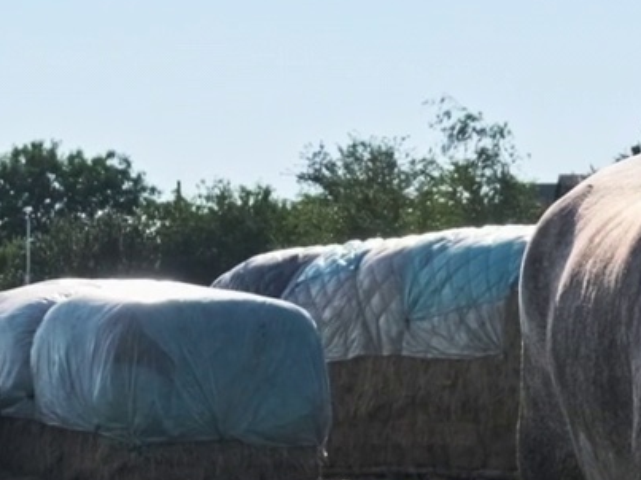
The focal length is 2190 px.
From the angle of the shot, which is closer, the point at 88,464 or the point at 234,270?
the point at 88,464

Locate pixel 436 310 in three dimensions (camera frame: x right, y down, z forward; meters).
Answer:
(1.57, 0.96, 29.78)

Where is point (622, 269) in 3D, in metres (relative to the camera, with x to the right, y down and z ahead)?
(0.70, 0.07, 5.04)

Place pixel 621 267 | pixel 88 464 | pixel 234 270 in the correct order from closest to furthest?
pixel 621 267, pixel 88 464, pixel 234 270

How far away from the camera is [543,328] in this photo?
6133 millimetres

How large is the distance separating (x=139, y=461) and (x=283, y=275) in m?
7.80

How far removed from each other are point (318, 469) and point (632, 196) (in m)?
22.3

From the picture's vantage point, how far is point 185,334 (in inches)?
1101

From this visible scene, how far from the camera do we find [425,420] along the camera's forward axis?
29.8 metres

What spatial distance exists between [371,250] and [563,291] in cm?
2638

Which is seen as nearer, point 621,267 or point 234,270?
point 621,267

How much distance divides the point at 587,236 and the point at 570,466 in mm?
627

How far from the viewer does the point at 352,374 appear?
30848 mm

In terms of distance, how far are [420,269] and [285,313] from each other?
2.69m

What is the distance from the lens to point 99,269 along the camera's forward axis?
62307 millimetres

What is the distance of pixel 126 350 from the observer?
1087 inches

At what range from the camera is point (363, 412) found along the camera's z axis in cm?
3046

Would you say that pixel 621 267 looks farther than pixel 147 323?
No

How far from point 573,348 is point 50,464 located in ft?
78.1

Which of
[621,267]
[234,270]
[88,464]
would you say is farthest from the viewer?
[234,270]

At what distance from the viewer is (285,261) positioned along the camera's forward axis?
35.0 m

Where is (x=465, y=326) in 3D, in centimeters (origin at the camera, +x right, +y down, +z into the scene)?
(192, 115, 2930)

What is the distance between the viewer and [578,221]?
625cm
